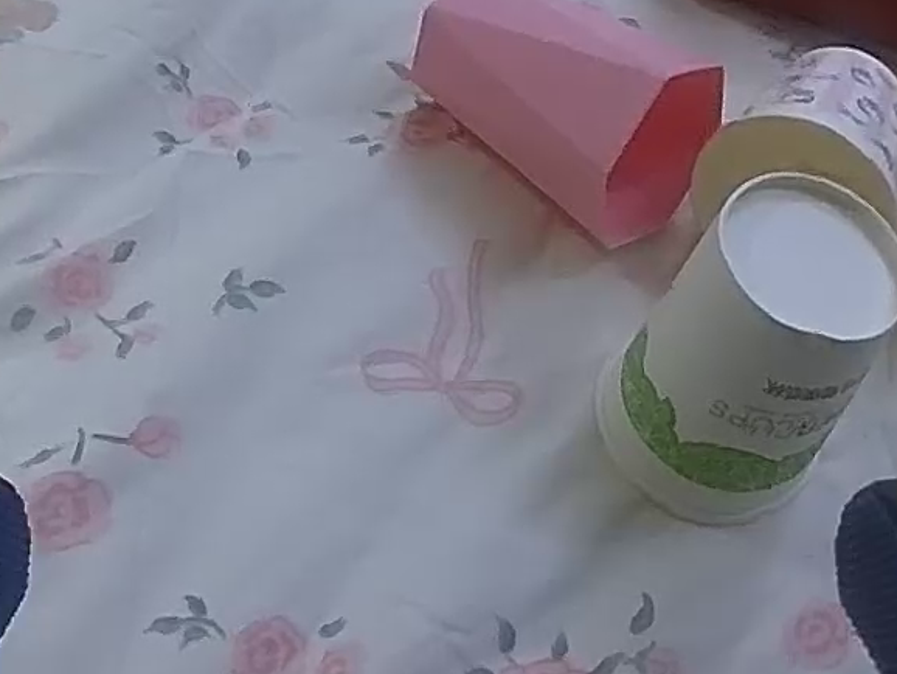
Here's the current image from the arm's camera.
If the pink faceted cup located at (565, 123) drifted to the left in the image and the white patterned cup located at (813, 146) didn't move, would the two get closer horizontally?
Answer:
no
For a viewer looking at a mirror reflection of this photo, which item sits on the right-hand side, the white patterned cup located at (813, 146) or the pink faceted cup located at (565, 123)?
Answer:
the pink faceted cup
